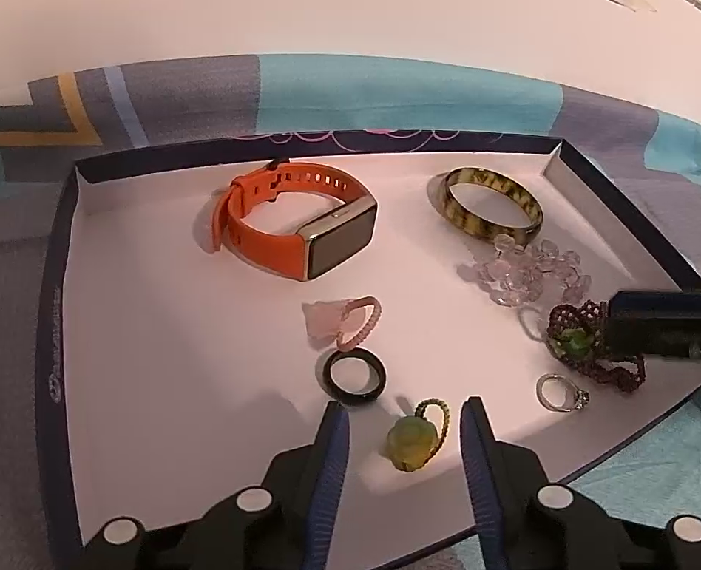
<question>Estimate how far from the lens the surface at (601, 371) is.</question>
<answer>About 0.174m.</answer>
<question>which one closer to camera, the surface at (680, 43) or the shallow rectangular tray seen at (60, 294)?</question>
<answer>Should be the shallow rectangular tray seen at (60, 294).</answer>
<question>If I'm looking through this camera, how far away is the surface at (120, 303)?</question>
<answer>The depth is 0.161m.</answer>
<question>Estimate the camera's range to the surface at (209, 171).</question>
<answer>Estimated at 0.205m.</answer>
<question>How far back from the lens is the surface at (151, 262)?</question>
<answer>0.178m from the camera.</answer>
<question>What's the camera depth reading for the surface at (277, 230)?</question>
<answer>I'd say 0.204m.</answer>
